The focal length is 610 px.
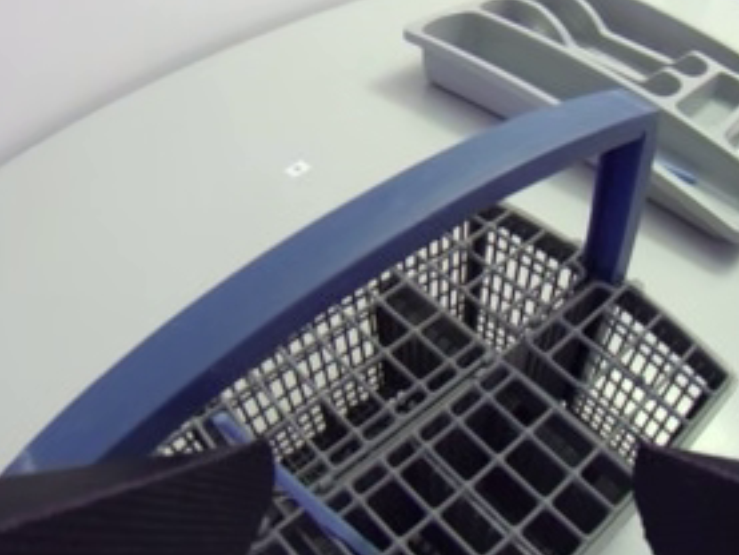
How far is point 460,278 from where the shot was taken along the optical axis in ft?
0.825

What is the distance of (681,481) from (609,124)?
4.25 inches

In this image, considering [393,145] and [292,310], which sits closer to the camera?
[292,310]

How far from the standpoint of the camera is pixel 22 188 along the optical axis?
0.525 meters

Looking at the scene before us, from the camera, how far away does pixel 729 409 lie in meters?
0.314

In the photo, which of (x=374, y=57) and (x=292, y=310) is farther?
(x=374, y=57)

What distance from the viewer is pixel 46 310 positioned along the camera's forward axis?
1.361 feet

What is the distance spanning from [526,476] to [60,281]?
15.23 inches

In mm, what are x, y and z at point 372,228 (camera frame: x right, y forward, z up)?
(0, 126, 10)

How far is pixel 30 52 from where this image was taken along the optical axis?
0.524 m

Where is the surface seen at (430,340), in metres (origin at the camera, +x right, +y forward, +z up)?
(0.024, 0.238, -0.025)

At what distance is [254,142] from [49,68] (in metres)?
0.260

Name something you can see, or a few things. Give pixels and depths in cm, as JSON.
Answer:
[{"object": "basket", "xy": [513, 388], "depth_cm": 21.8}]

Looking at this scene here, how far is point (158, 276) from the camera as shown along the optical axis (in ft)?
1.406

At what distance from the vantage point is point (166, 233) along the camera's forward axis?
45.8 centimetres

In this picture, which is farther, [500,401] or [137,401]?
[500,401]

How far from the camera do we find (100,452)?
10.2cm

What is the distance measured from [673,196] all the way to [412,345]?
0.923ft
